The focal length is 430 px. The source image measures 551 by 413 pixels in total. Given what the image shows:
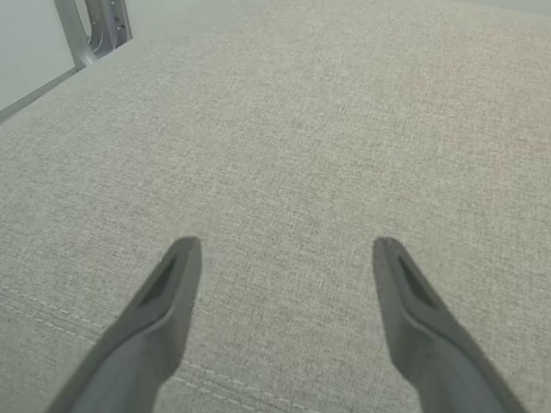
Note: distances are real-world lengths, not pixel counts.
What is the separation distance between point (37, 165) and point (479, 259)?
247mm

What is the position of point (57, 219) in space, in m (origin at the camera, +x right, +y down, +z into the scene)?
(-0.115, 0.007, 0.224)

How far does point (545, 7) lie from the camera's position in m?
0.697

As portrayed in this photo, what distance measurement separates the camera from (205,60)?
0.333 metres

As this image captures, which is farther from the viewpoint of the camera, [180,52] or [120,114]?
[180,52]

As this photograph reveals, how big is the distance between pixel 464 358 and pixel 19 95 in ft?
3.130

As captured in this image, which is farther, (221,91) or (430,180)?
(221,91)

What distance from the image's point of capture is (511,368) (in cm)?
16.6

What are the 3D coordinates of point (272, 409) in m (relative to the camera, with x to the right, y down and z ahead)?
(-0.001, 0.084, 0.173)

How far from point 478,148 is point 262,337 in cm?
16.5

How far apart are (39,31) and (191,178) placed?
0.796 metres

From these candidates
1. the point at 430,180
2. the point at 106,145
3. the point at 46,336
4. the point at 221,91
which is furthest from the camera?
the point at 221,91

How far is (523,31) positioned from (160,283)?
41.6cm

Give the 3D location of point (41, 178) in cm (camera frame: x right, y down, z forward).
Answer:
(-13.3, -1.6, 24.4)

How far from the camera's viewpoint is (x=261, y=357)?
0.178 m

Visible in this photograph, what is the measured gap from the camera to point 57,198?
232mm

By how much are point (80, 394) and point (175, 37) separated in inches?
14.47

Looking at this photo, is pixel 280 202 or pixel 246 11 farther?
pixel 246 11

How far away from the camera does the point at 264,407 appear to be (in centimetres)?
17.3

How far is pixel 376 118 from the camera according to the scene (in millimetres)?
268

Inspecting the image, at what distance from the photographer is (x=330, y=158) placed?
0.242 m

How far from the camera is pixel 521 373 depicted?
165mm

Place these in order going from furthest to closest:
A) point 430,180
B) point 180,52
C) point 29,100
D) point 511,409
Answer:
point 29,100, point 180,52, point 430,180, point 511,409
